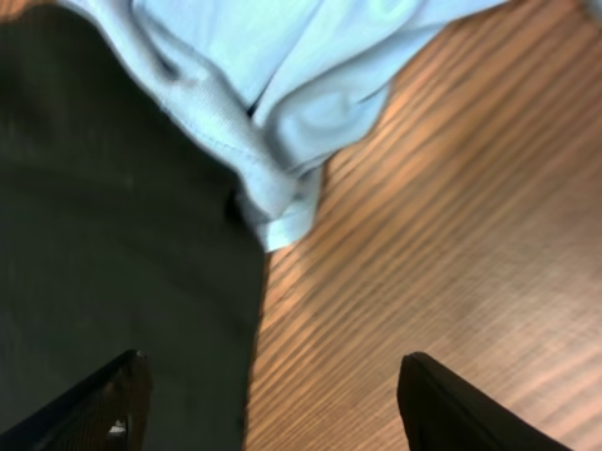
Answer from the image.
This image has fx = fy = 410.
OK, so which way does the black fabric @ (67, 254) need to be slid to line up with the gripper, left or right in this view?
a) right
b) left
a) right
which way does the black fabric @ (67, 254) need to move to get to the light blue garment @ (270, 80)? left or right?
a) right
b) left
a) right
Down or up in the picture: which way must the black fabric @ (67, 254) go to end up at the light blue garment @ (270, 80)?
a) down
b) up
b) up
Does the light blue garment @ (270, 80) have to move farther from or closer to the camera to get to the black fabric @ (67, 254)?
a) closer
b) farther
b) farther
